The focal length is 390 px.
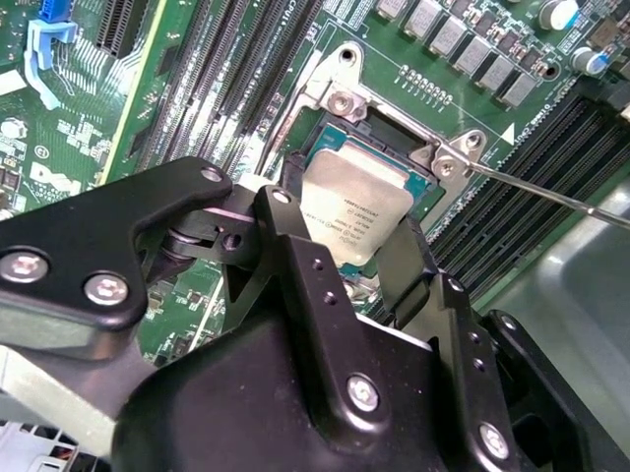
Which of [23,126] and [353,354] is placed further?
[23,126]

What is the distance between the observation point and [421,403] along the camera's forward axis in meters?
0.08

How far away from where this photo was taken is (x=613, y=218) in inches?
3.66

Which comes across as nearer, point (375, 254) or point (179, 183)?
point (179, 183)

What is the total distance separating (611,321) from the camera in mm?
139

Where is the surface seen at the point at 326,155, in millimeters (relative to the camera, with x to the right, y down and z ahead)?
(4, -27, 138)

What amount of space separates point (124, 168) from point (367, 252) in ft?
0.32

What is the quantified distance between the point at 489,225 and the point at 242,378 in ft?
0.43

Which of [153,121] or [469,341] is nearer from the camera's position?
[469,341]

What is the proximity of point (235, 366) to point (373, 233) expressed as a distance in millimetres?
104

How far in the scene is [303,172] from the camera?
0.473 ft

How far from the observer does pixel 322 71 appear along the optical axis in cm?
13.0

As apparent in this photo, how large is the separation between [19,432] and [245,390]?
0.773 ft

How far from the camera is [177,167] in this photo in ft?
0.33

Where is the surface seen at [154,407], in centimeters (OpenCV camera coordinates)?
(-2.2, 2.4, 5.3)

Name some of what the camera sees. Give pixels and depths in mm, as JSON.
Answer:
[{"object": "cpu", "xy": [356, 209], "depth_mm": 153}, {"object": "thin locking lever", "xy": [551, 195], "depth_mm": 110}]

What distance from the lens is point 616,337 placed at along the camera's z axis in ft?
0.44

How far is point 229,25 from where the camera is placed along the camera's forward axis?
0.406 feet
